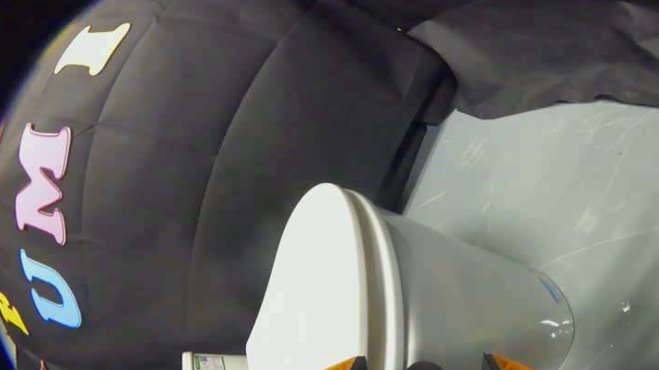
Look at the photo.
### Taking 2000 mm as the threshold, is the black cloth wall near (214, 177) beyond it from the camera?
No.

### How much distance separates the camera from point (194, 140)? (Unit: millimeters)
635 mm.

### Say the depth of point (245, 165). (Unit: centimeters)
69.1 cm.

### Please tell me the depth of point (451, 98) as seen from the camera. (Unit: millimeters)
826 mm.

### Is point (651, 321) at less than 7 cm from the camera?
No.

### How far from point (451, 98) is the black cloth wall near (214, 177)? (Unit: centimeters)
68.9 cm.

